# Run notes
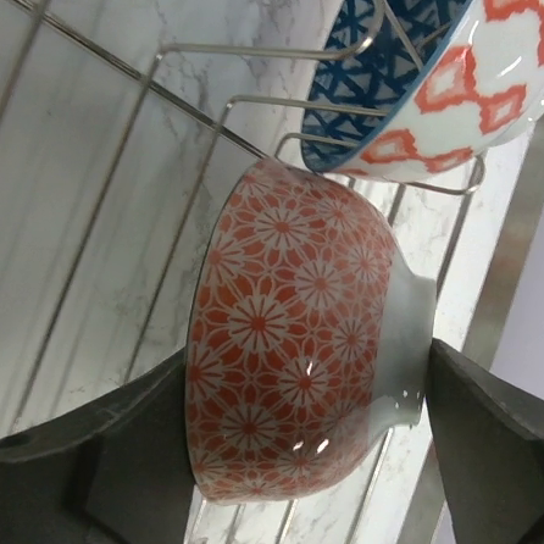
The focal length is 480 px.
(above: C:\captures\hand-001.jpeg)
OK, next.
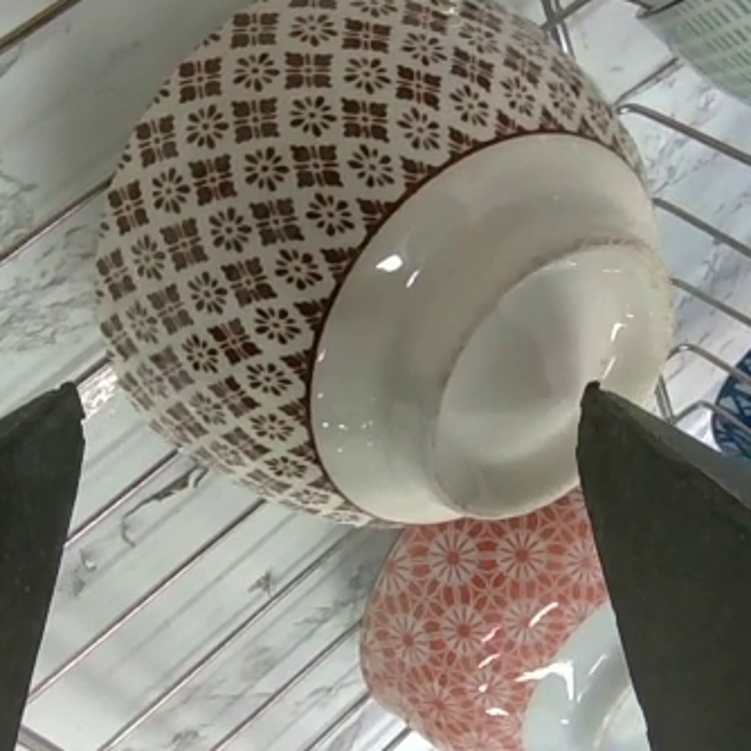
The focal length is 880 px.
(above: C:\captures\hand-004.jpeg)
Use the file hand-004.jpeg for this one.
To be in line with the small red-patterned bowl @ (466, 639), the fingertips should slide 0.04 m right.
